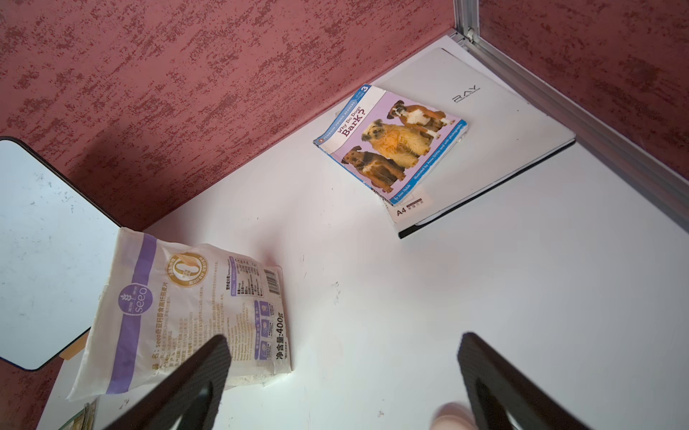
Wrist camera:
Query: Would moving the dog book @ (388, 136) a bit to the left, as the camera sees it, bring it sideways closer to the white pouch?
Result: Yes.
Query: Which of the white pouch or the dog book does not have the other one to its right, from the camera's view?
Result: The dog book.
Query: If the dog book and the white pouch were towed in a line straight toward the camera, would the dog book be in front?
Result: No.
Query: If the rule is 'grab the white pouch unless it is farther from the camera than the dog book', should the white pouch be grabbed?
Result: Yes.
